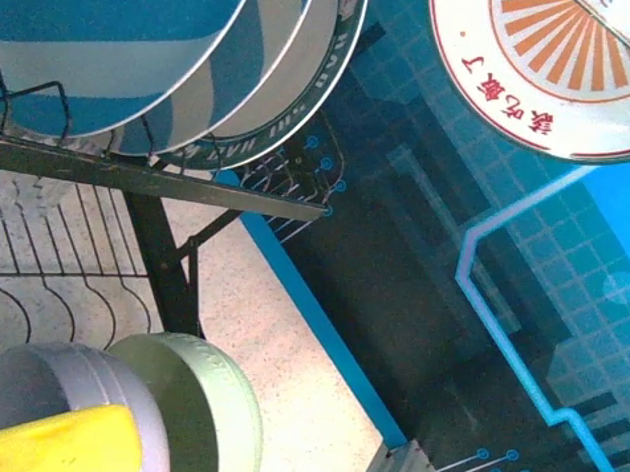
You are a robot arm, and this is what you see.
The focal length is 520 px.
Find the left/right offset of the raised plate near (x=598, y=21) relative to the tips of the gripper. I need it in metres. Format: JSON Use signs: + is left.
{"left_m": -0.12}
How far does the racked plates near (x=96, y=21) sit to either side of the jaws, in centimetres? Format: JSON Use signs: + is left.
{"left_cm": 15}
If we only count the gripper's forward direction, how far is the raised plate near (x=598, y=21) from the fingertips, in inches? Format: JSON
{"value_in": 10}
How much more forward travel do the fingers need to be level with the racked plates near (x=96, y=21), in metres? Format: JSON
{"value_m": 0.21}
